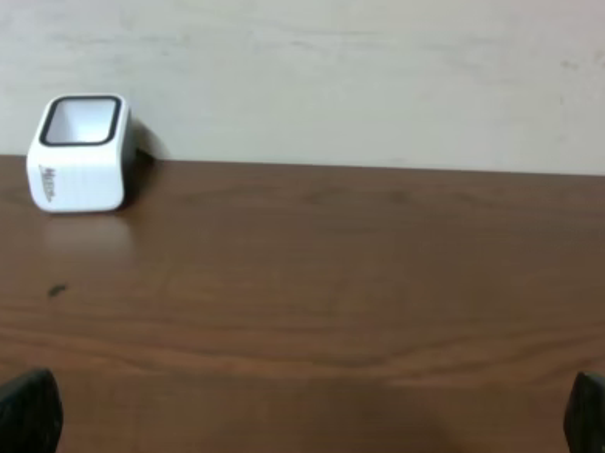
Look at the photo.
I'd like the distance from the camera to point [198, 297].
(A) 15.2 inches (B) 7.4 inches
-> (A)
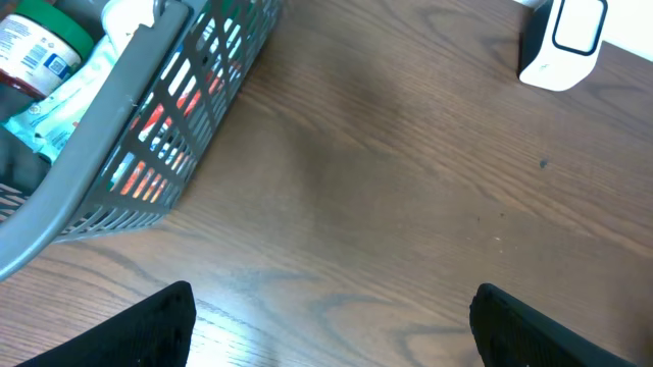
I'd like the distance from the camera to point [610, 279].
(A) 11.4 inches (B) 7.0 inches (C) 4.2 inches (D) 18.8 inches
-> (D)
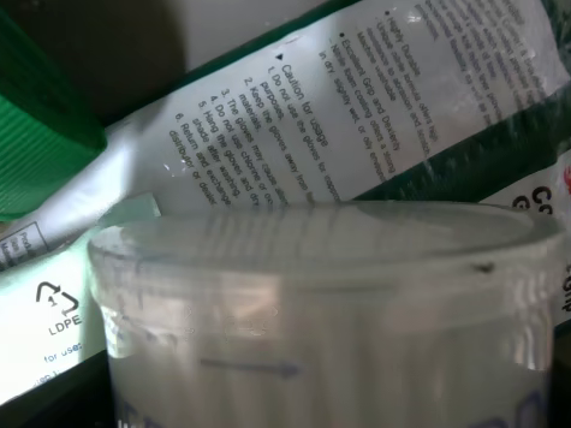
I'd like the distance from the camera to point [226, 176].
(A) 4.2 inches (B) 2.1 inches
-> (A)
